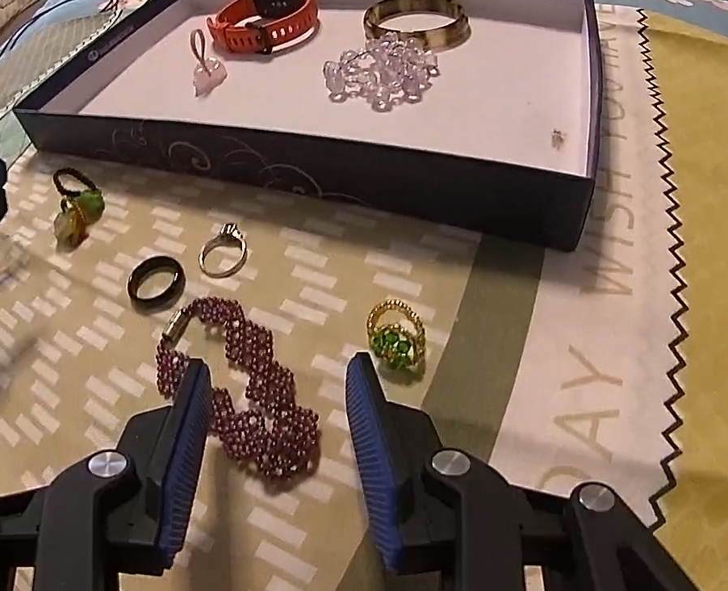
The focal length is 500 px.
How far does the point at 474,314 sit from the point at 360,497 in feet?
0.208

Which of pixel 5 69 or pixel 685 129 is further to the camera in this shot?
pixel 5 69

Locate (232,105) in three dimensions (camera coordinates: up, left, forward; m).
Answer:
(0.097, 0.066, 0.234)

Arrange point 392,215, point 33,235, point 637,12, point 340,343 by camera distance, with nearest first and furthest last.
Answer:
point 340,343 < point 392,215 < point 33,235 < point 637,12

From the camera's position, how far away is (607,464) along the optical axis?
0.116 metres

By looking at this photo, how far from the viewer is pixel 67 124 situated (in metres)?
0.209

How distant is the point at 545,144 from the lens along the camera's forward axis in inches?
7.45

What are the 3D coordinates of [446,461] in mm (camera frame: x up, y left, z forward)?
(-29, -15, 83)

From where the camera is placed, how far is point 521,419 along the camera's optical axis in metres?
0.128

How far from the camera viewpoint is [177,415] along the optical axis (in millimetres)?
94

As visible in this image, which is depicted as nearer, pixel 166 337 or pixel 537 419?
pixel 537 419

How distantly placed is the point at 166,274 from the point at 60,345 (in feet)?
0.165

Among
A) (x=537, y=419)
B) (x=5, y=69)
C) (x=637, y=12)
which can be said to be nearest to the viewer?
(x=537, y=419)

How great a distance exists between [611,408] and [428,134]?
132 millimetres

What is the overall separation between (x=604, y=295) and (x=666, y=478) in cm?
6.1

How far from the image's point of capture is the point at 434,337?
14.7 cm

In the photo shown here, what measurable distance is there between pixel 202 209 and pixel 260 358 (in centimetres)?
7.7

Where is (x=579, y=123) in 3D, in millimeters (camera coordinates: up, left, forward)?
(72, -98, 195)

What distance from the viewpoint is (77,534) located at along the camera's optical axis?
57 millimetres

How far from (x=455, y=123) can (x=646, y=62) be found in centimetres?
13.1

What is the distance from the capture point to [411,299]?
156 millimetres

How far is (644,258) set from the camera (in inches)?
5.98

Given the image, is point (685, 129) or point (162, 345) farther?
point (685, 129)
